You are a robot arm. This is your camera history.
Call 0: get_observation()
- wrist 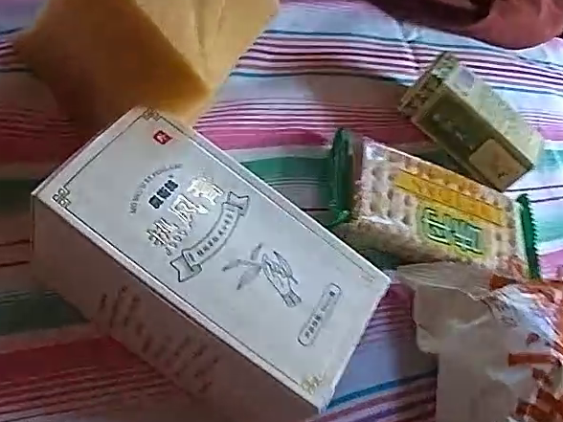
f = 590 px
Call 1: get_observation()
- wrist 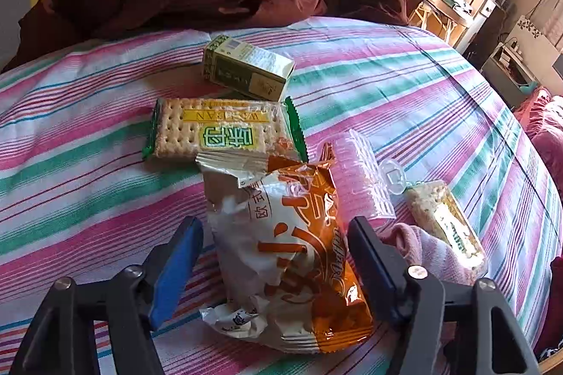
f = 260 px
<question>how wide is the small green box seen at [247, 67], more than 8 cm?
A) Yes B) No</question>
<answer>B)</answer>
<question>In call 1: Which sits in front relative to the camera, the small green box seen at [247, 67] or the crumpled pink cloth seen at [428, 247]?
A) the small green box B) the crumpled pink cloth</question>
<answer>B)</answer>
